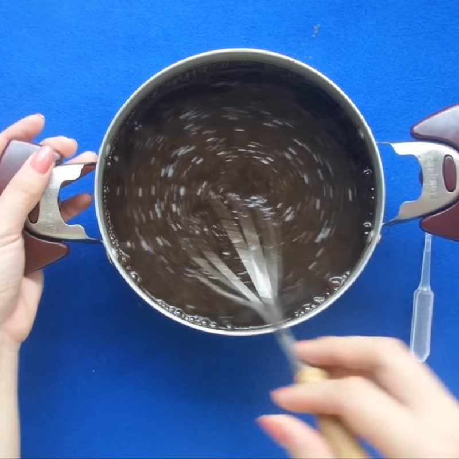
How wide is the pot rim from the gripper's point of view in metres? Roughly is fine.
My estimate is 0.19 m.

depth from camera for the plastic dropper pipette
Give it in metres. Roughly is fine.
Maybe 0.60 m.

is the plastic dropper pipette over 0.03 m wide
no

